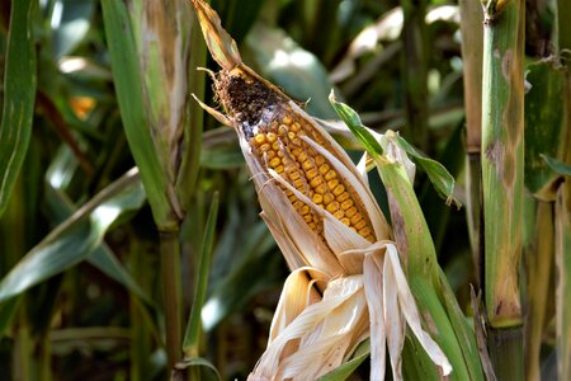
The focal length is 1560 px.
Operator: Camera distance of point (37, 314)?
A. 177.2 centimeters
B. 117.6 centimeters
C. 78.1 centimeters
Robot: A.
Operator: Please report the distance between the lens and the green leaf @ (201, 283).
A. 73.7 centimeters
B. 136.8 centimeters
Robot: B.
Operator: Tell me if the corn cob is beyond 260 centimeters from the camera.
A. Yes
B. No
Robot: B.
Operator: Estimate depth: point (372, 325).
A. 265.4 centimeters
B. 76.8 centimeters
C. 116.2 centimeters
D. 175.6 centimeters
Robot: C.
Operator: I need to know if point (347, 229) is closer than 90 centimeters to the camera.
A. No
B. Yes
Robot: A.
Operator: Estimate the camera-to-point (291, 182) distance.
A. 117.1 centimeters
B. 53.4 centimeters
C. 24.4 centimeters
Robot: A.
